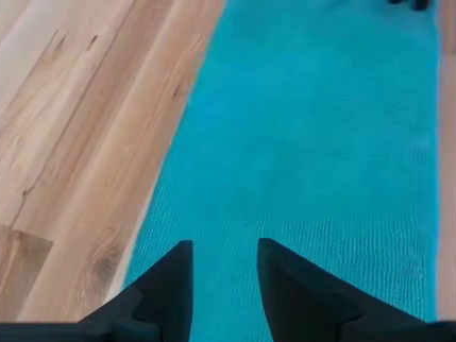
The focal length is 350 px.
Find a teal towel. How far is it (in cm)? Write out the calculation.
Location: (300, 166)
Endpoints: (156, 188), (436, 188)
Size in the image = 436 - 156 = 280 px
Real size ≈ 15.5 cm
Distance = focal length · real size / size in the image = 350 · 15.5 / 280 = 19.4 cm
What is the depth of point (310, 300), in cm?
6.7
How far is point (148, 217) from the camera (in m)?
0.20
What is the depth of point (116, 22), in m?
0.28
